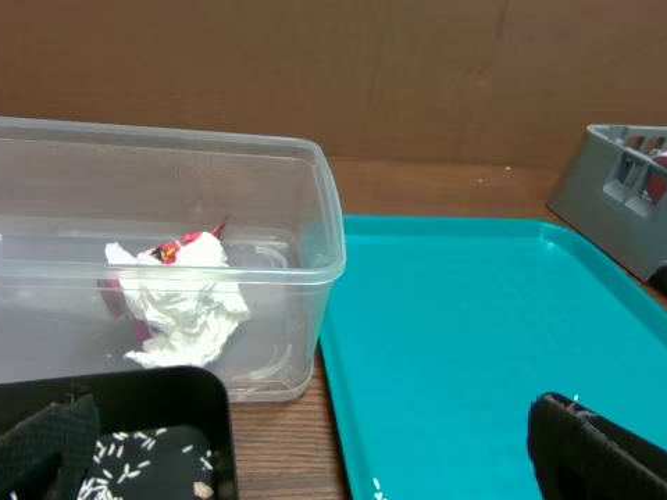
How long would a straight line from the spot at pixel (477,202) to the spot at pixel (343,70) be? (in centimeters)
23.1 cm
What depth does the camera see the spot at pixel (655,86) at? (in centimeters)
62.8 cm
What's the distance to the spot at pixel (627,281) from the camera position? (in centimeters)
42.2 cm
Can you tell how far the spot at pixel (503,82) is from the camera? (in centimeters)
59.7 cm
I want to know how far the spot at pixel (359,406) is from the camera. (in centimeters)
28.7 cm
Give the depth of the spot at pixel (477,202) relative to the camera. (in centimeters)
55.8 cm
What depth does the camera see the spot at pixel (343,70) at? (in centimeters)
56.1 cm
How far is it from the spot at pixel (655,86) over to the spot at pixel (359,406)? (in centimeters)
63.1 cm
